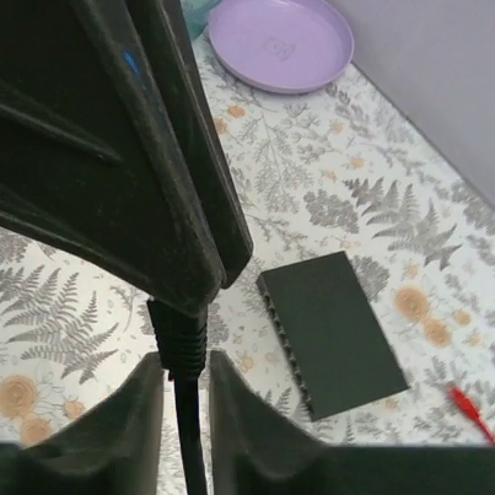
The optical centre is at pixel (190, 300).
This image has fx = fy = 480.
Prompt: In the camera's frame, with x right, y up, z forward, what is the (x, y, z) position of the red plug in meters?
Response: [0.274, -0.100, 0.482]

Prompt: the fingertips are the origin. camera axes are x right, y up, z forward. where is the black notebook, in meters?
Response: [0.148, -0.033, 0.328]

